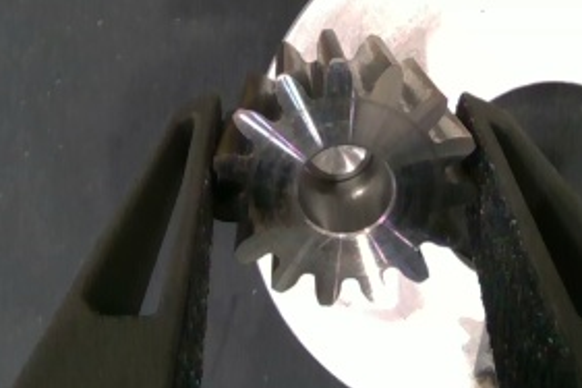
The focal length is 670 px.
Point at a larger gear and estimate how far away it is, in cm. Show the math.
Position in the image: (346, 171)
Edges: (332, 301), (366, 39)
Size in pixels = √((366 - 332)² + (301 - 39)²) = 264 px
Actual size ≈ 4.7 cm
Distance = focal length × actual size / size in pixels = 670 × 4.7 / 264 = 11.9 cm
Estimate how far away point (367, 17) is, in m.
0.15
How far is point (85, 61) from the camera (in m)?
0.16
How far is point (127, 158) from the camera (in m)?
0.17
